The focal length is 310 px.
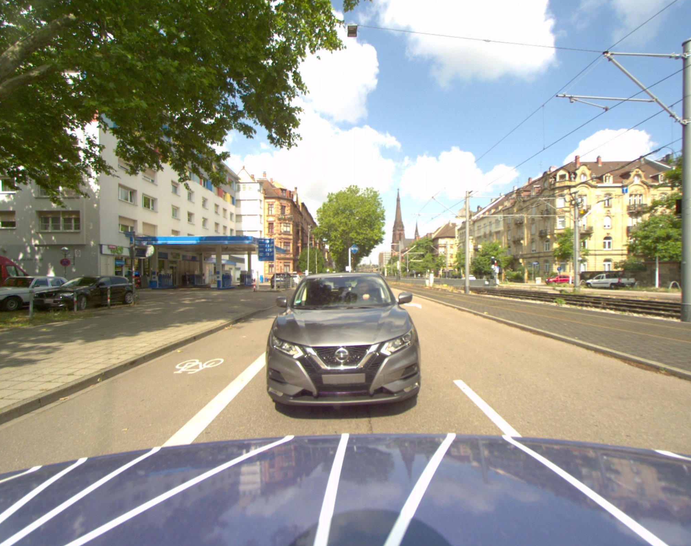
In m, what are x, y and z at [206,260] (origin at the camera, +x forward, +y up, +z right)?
(44.01, 1.74, -19.35)

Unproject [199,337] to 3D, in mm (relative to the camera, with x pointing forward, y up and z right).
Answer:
(8327, -1721, -3872)

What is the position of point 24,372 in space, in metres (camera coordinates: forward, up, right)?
(5.28, -1.67, -5.41)

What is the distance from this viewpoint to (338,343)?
10.7 ft

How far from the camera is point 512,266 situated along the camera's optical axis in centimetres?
6743

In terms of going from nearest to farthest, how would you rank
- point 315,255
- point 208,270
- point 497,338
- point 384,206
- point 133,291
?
point 497,338 → point 133,291 → point 208,270 → point 315,255 → point 384,206

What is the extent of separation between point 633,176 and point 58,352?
72467mm

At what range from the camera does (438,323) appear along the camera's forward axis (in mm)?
9889

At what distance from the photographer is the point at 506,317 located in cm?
1011

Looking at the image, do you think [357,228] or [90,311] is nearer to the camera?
[90,311]

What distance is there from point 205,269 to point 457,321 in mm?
40948

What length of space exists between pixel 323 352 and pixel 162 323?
938cm

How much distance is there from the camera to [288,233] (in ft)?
189

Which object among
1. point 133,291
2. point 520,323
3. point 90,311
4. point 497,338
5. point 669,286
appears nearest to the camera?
point 497,338

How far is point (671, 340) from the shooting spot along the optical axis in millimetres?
6589

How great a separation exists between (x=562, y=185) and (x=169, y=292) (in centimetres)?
5939

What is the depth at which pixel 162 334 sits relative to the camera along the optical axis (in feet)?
28.4

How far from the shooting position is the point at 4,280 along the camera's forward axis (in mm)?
13436

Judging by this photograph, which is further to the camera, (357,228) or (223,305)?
(357,228)

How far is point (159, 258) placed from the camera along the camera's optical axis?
33.0 meters

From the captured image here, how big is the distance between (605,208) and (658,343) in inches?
2373

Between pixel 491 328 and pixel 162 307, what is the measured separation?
14.2 m

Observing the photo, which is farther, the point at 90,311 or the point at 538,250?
the point at 538,250
